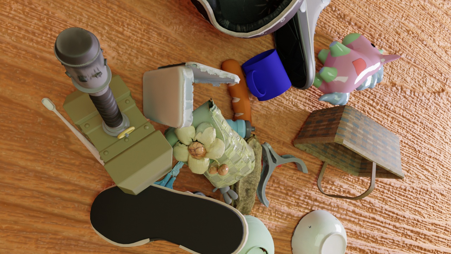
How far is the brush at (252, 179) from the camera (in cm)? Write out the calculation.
Edge pixels: (255, 135), (239, 211)
Physical span across the line of sight ≈ 16.9 cm
Span in the image = √((255 - 239)² + (211 - 135)²) = 78 px
Focal length ≈ 320 px
Depth = focal length · physical span / span in the image = 320 · 16.9 / 78 = 69.3 cm
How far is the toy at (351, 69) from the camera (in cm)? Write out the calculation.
Edge pixels: (319, 100), (395, 54)
Physical span across the line of sight ≈ 21.5 cm
Span in the image = √((395 - 319)² + (100 - 54)²) = 89 px
Depth = focal length · physical span / span in the image = 320 · 21.5 / 89 = 77.3 cm
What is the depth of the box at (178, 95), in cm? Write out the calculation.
Edge pixels: (142, 82), (239, 82)
Physical span across the line of sight ≈ 16.6 cm
Span in the image = 239 - 142 = 97 px
Depth = focal length · physical span / span in the image = 320 · 16.6 / 97 = 54.8 cm
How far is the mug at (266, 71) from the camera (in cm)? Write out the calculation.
Edge pixels: (256, 55), (275, 97)
Physical span across the line of sight ≈ 9.8 cm
Span in the image = √((275 - 256)² + (97 - 55)²) = 46 px
Depth = focal length · physical span / span in the image = 320 · 9.8 / 46 = 68.2 cm
